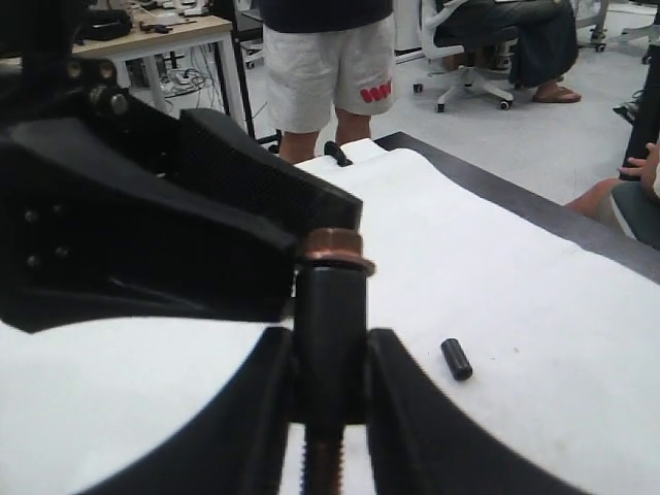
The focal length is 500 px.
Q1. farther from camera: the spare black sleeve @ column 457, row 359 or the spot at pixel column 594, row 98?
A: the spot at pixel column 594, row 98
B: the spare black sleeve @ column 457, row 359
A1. A

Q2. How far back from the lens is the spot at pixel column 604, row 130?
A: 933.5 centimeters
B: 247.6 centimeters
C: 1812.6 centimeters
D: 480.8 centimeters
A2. B

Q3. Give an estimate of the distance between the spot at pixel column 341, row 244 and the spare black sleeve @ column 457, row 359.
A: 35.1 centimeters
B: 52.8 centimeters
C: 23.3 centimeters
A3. A

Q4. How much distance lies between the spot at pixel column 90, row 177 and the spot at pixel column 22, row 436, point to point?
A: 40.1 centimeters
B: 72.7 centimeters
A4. A

